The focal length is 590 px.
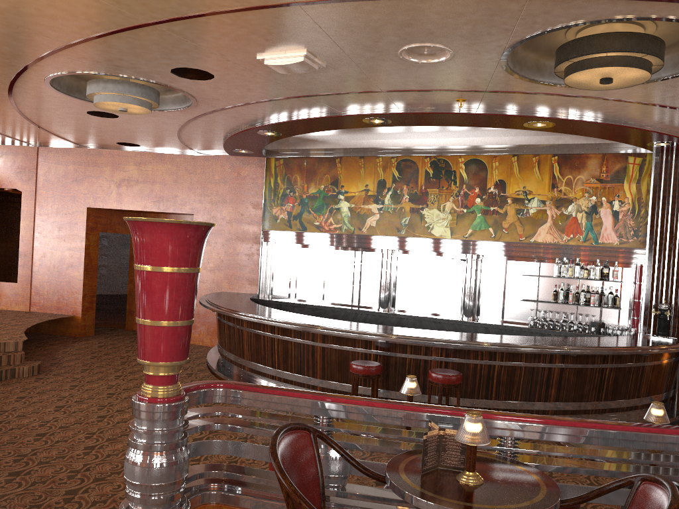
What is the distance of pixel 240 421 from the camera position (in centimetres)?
285

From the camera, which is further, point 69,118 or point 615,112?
point 69,118

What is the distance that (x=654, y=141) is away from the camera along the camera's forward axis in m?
7.37

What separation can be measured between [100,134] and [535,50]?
7293mm

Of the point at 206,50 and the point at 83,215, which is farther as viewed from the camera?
the point at 83,215

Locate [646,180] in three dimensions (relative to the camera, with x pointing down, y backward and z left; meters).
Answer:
(-1.14, -8.17, -4.27)

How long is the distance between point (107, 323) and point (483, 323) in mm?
8760

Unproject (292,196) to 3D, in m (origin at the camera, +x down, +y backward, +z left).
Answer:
(-1.19, -10.54, 0.85)

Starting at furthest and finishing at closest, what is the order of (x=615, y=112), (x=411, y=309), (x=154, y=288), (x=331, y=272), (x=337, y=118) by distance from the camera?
(x=331, y=272), (x=411, y=309), (x=337, y=118), (x=615, y=112), (x=154, y=288)

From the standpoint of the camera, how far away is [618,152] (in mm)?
8258

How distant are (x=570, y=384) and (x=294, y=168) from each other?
601cm

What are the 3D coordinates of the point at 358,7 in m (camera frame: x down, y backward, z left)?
(-1.75, -4.02, -0.13)

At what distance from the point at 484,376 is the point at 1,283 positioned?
9441mm

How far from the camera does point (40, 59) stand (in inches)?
224

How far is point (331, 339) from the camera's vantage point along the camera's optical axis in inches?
273

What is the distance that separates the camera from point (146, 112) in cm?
700

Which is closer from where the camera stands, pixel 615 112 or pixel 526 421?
pixel 526 421

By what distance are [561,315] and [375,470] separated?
6.92 meters

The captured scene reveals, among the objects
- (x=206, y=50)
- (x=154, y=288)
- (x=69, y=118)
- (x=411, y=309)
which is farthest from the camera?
(x=411, y=309)

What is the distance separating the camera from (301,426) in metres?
2.48

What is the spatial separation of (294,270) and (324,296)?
771mm

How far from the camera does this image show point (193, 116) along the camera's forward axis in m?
7.86

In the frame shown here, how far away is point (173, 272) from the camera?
2.44m
